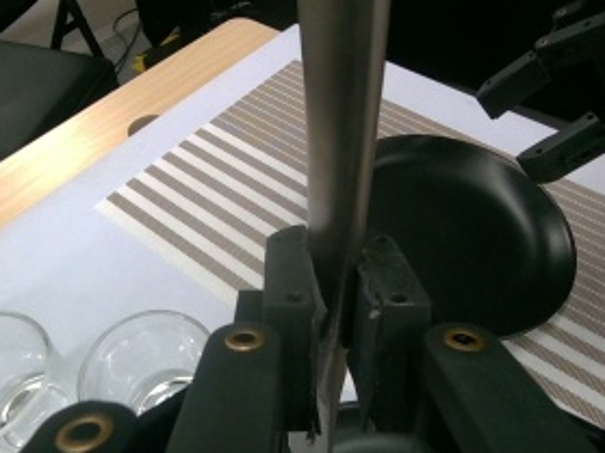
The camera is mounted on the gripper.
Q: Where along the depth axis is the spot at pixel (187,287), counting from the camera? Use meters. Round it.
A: The camera is 0.37 meters from the spot at pixel (187,287).
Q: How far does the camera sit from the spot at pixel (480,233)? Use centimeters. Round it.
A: 41 centimeters, roughly.
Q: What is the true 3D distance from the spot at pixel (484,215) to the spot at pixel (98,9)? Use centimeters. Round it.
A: Just about 187 centimeters.
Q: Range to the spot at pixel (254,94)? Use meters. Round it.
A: Roughly 0.52 meters.
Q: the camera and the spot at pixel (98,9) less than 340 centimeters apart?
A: yes
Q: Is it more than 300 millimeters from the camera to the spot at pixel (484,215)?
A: yes
